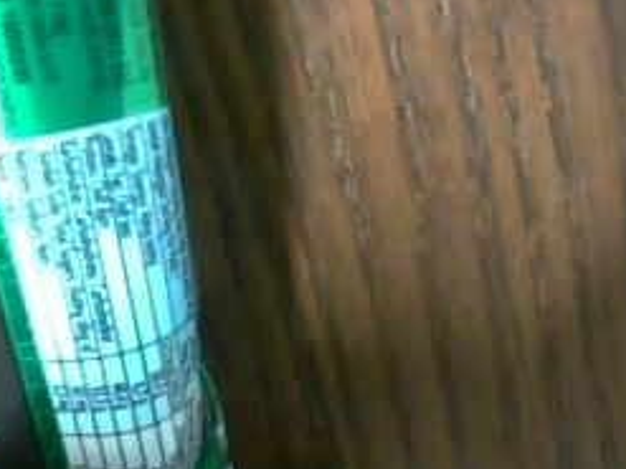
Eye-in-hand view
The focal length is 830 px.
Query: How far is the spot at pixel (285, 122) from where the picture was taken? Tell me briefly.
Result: Maybe 82 mm.
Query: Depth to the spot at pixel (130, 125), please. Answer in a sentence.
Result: Its depth is about 59 mm.
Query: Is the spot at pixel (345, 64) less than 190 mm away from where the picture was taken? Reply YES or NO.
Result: YES
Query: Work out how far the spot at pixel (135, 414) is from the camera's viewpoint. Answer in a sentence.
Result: The spot at pixel (135, 414) sits about 66 mm away.
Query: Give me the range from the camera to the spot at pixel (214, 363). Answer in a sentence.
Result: That's 90 mm.
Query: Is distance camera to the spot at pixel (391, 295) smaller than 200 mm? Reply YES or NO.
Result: YES
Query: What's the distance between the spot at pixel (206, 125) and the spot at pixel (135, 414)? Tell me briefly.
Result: Approximately 30 mm.
